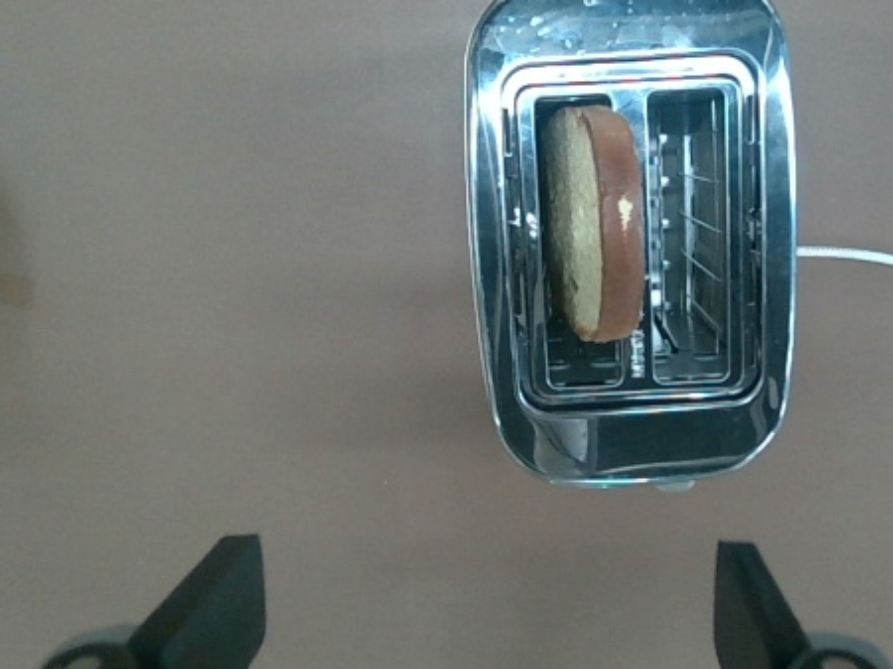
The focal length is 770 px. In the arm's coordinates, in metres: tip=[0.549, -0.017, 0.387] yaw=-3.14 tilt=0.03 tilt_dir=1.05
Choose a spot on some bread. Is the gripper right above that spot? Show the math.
Bread: at (596, 219)
Going straight down, the gripper lands at: (529, 339)
Offset right in the picture ≈ 0.030 m
Offset up in the picture ≈ 0.060 m
Picture right, in the arm's axes = (cos(yaw), sin(yaw)) = (cos(-3.14), sin(-3.14)) = (-1.000, -0.002)
Picture up, in the arm's axes = (-sin(yaw), cos(yaw)) = (0.002, -1.000)
Move = offset right × picture right + offset up × picture up = 0.030 × (-1.000, -0.002) + 0.060 × (0.002, -1.000) = (-0.030, -0.060) m
New position = tip + move = (0.549, -0.017) + (-0.030, -0.060) = (0.519, -0.077) m
Length of the move = √((-0.030)² + (-0.060)²) = 0.067 m
Lined up (within 0.02 m)? 0.067 ≥ 0.02, so no
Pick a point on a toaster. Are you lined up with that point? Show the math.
Toaster: at (630, 18)
Going straight down, the gripper lands at: (529, 339)
Offset right in the picture ≈ 0.048 m
Offset up in the picture ≈ 0.148 m
Picture right, in the arm's axes = (cos(yaw), sin(yaw)) = (cos(-3.14), sin(-3.14)) = (-1.000, -0.002)
Picture up, in the arm's axes = (-sin(yaw), cos(yaw)) = (0.002, -1.000)
Move = offset right × picture right + offset up × picture up = 0.048 × (-1.000, -0.002) + 0.148 × (0.002, -1.000) = (-0.048, -0.148) m
New position = tip + move = (0.549, -0.017) + (-0.048, -0.148) = (0.501, -0.165) m
Length of the move = √((-0.048)² + (-0.148)²) = 0.156 m
Lined up (within 0.02 m)? 0.156 ≥ 0.02, so no
